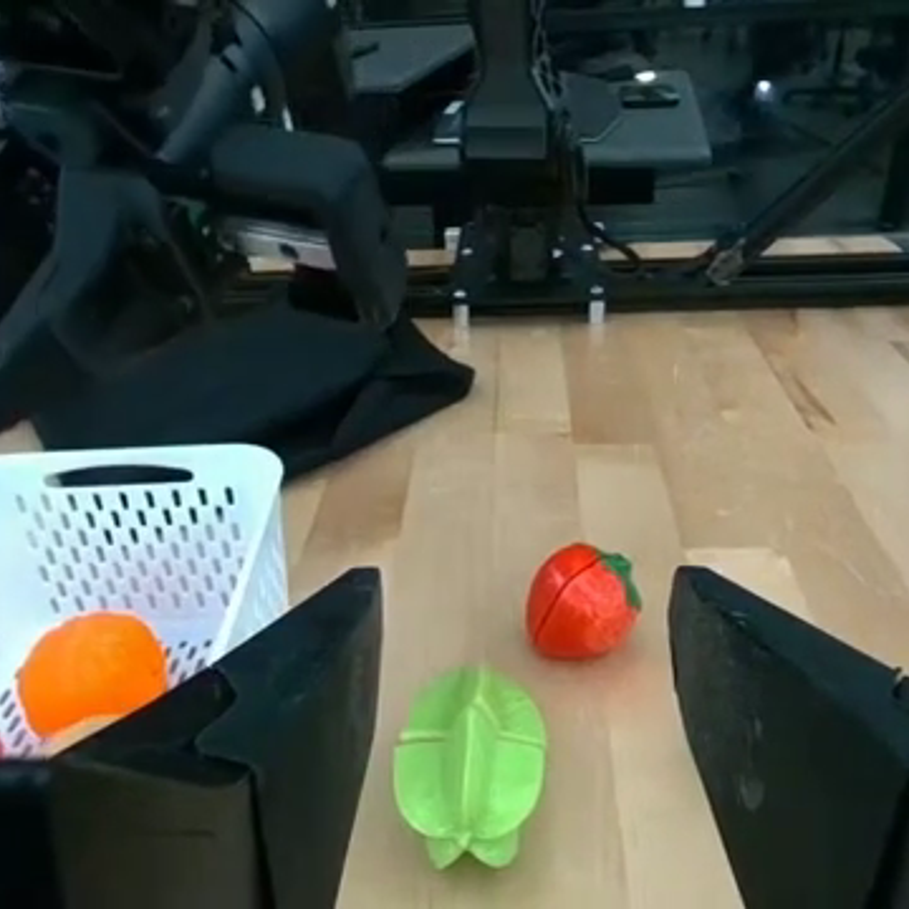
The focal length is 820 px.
Question: After a 90-degree counterclockwise rotation of the image, is the orange ball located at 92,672 positioned below or above the light green fruit located at 468,753?
Answer: below

Question: Suppose someone exchanges the positions of the orange ball and the light green fruit located at 468,753; where would the orange ball sit relative to the light green fruit located at 468,753 in the photo, left or right?
Answer: right

